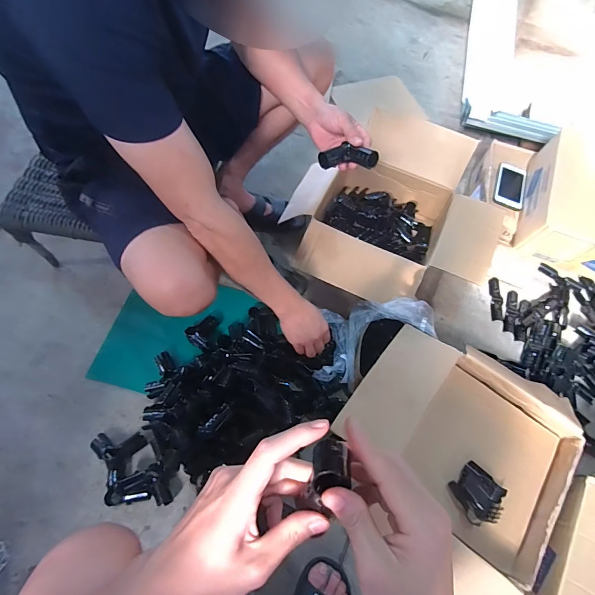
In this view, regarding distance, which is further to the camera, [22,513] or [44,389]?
[44,389]

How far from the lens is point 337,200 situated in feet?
3.40

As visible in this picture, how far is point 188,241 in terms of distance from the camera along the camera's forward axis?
589mm

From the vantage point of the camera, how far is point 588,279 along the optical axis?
1.03 m

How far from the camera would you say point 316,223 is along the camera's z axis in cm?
90.4

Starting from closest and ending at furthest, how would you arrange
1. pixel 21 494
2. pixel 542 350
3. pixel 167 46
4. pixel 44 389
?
pixel 167 46 → pixel 21 494 → pixel 44 389 → pixel 542 350

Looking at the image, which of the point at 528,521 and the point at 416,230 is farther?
the point at 416,230

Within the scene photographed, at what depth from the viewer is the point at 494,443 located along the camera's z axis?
2.326ft

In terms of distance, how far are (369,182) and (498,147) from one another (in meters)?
0.38

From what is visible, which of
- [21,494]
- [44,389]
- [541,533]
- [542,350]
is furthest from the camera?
[542,350]

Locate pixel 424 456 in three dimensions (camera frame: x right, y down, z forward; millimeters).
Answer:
(249, 311, 684)

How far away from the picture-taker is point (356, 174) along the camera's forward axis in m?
1.10

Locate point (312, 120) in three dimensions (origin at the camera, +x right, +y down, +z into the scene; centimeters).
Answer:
(3.2, -35.1, 73.5)

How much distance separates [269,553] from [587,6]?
260.0cm

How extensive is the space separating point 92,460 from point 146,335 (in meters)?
0.28

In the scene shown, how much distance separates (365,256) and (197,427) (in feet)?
1.75

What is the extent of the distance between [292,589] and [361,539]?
56.9 centimetres

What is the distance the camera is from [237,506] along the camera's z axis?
250 millimetres

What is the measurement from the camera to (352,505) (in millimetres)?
251

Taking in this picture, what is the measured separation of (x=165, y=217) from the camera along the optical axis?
0.59 metres

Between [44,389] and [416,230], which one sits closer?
[44,389]

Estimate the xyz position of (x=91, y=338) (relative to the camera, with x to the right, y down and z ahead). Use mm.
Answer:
(-491, 100, 863)

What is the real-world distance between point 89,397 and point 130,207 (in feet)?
1.52
